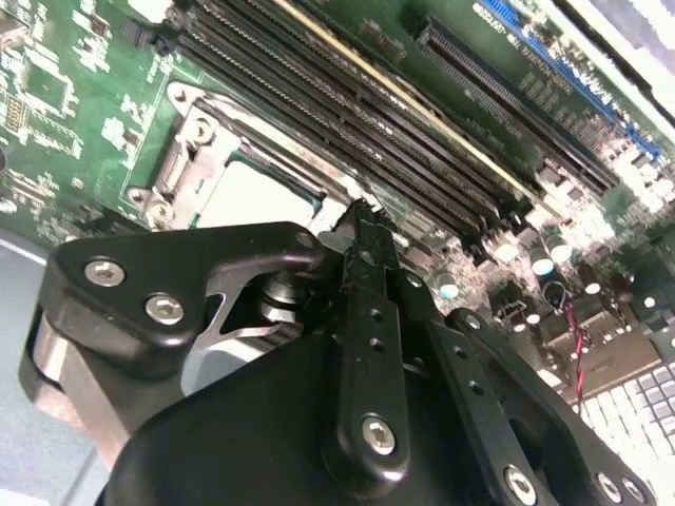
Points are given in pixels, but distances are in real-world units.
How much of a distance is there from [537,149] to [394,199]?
56 mm

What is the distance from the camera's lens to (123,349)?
0.066 meters

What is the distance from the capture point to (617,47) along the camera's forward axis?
0.070 meters

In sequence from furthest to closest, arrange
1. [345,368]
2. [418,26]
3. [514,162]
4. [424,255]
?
[424,255] → [514,162] → [418,26] → [345,368]

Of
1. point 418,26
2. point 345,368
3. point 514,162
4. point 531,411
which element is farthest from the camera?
point 514,162

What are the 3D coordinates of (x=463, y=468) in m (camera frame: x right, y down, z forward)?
(0.021, 0.036, 0.068)

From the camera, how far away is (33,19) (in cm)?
14.4

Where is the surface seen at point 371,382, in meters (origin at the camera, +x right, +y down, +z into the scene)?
(0.006, 0.022, 0.071)

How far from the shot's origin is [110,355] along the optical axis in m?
0.067

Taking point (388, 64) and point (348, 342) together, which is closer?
point (348, 342)

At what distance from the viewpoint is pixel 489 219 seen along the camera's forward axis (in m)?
0.168

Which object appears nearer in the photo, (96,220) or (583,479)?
(583,479)

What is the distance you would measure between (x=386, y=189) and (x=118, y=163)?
11.4 centimetres

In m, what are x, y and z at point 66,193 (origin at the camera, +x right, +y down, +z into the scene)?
(-0.123, -0.026, 0.190)

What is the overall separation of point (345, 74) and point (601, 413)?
0.572 ft

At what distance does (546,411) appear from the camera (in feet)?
0.298

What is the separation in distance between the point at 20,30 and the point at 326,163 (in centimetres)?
11.8

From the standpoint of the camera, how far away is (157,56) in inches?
5.79

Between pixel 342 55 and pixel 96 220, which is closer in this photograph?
pixel 342 55

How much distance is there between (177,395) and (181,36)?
0.120 meters

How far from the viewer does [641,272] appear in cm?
18.2

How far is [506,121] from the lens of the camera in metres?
0.141

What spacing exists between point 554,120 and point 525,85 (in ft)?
0.053
